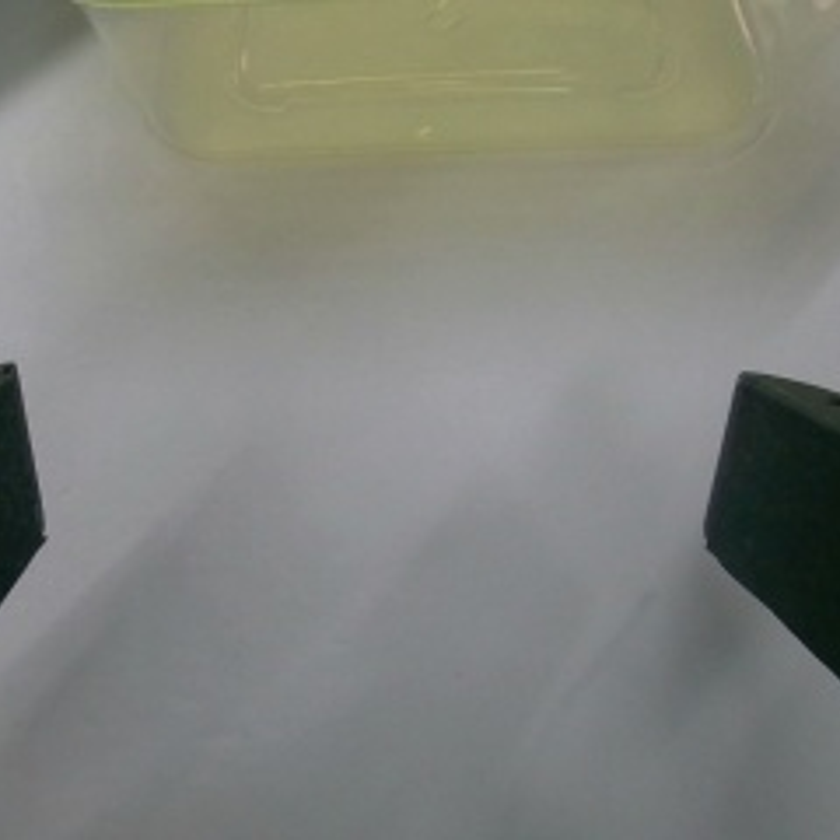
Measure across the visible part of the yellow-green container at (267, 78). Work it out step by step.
Actual size ≈ 13.8 cm
Edges: (127, 78), (771, 78)
Size in pixels = 771 - 127 = 644 px
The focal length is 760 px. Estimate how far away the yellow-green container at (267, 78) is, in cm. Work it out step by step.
Depth = focal length × actual size / size in pixels = 760 × 13.8 / 644 = 16.3 cm
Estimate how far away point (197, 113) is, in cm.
16.2
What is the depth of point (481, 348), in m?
0.135
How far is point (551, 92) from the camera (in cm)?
15.9
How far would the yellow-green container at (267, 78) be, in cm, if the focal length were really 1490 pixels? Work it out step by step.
Depth = focal length × actual size / size in pixels = 1490 × 13.8 / 644 = 31.9 cm
